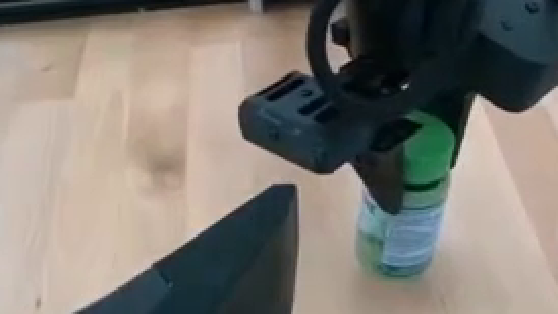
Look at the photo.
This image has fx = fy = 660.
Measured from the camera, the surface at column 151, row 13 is 25.2in away.
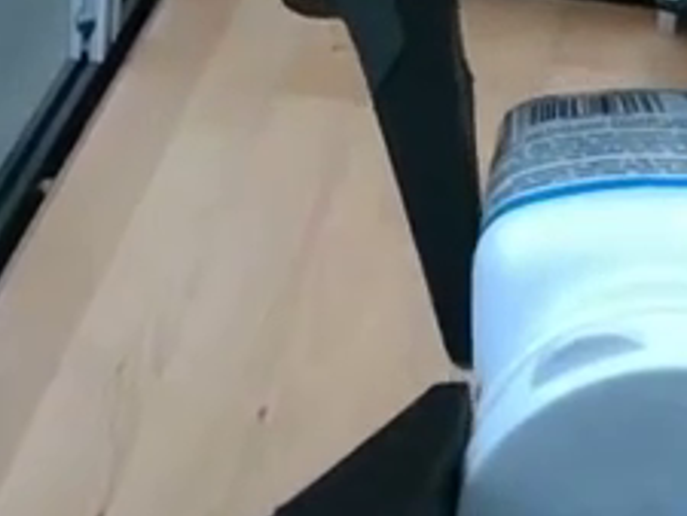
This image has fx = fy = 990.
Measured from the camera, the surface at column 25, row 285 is 20.4in away.
